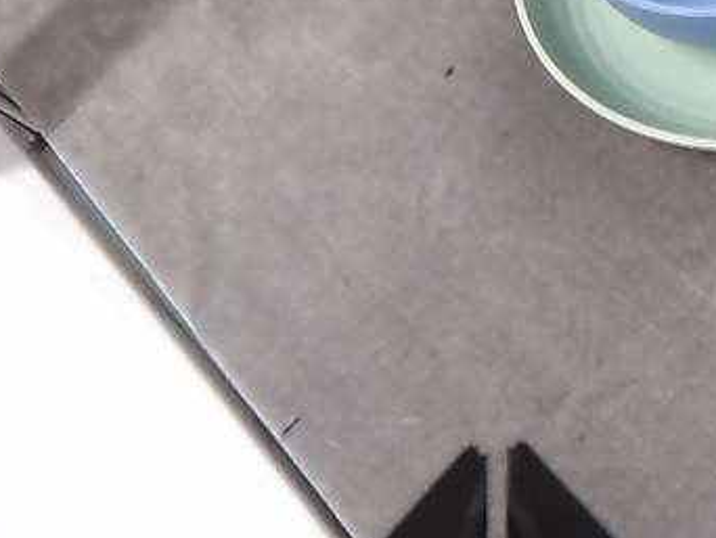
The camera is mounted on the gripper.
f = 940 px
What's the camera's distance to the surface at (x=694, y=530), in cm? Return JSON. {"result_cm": 28.3}
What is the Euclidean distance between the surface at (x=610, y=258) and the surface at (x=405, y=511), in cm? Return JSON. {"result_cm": 11.5}
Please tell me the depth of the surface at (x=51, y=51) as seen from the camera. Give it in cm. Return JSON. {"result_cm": 52.4}
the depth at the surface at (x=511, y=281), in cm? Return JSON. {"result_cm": 34.5}
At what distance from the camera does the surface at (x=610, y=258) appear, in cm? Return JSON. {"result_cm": 33.0}
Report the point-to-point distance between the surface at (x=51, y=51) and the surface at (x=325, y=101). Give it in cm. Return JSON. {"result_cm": 18.2}
